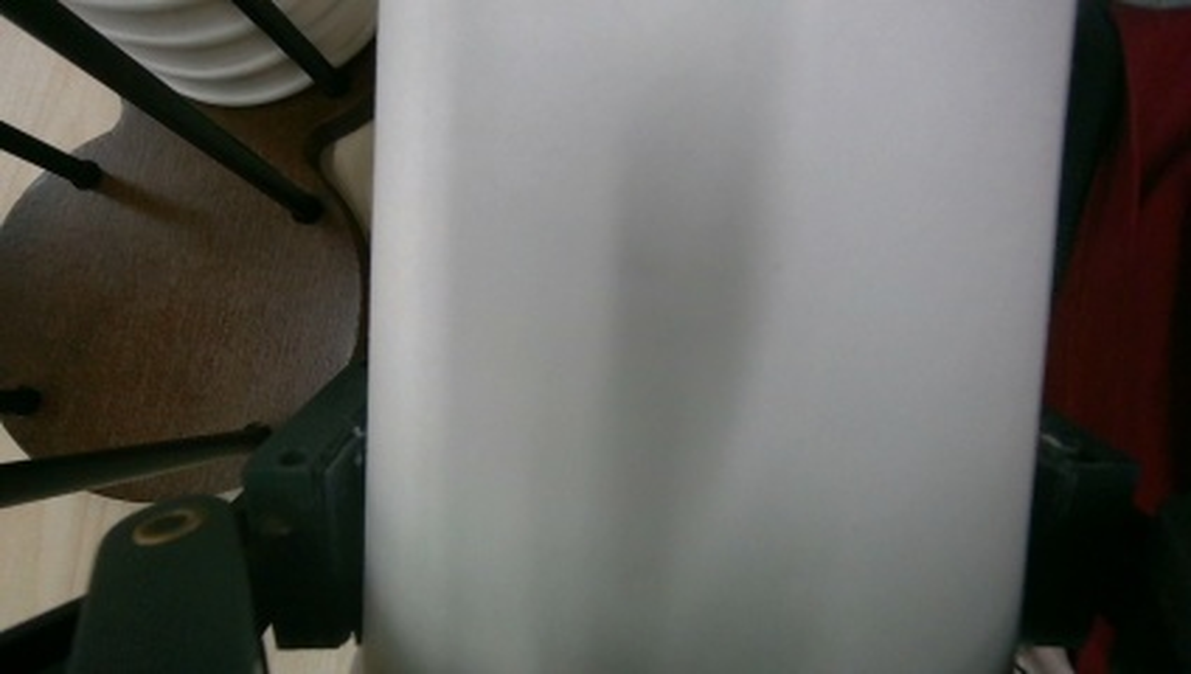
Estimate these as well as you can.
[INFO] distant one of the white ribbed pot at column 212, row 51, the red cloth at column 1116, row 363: The red cloth.
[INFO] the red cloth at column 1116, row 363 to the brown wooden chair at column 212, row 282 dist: 27.4 centimetres.
